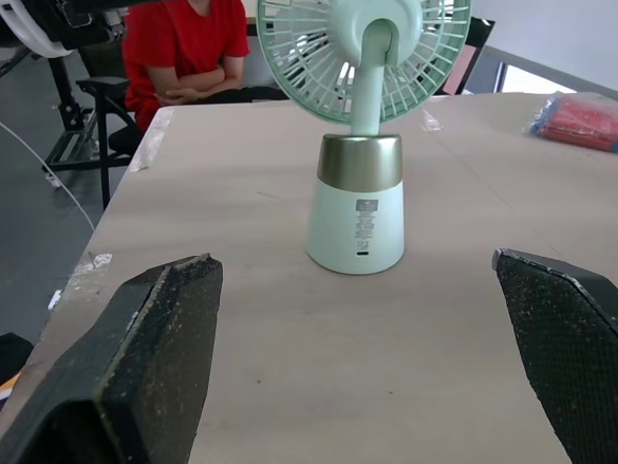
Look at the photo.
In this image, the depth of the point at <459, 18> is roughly 11 in.
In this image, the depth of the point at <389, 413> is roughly 8 in.
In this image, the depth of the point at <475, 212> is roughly 15 in.
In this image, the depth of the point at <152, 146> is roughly 21 in.
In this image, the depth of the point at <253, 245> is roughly 14 in.
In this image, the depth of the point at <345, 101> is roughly 11 in.
